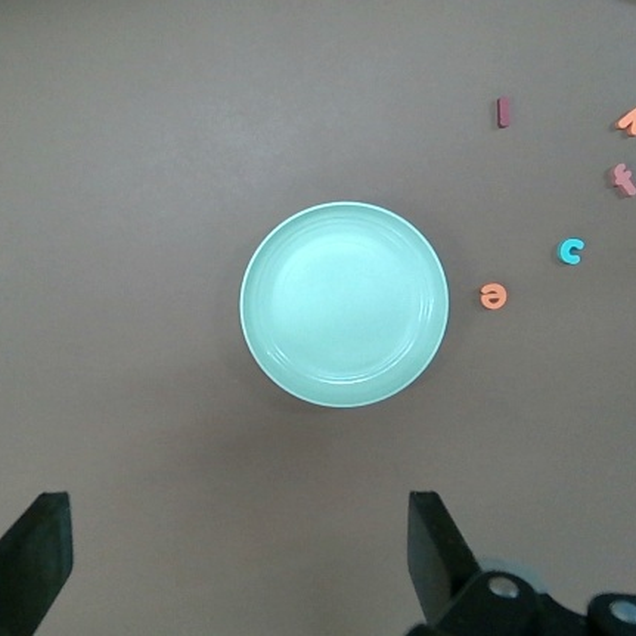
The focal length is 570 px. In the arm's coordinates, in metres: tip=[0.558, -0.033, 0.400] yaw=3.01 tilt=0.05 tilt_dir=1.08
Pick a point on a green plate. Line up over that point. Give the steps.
Green plate: at (344, 304)
Where the gripper would land: (275, 295)
Gap right in the image ≈ 0.068 m
Gap up in the image ≈ -0.011 m
Image right, in the arm's axes = (cos(yaw), sin(yaw)) = (cos(3.01), sin(3.01)) = (-0.991, 0.131)
Image up, in the arm's axes = (-sin(yaw), cos(yaw)) = (-0.131, -0.991)
Move = gap right · image right + gap up · image up = 0.068 · (-0.991, 0.131) + (-0.011) · (-0.131, -0.991) = (-0.066, 0.020) m
New position = tip + move = (0.558, -0.033) + (-0.066, 0.020) = (0.492, -0.013) m
Distance to move = √((-0.066)² + 0.020²) = 0.069 m
Lined up to begin with (within 0.02 m)? 0.069 ≥ 0.02, so no
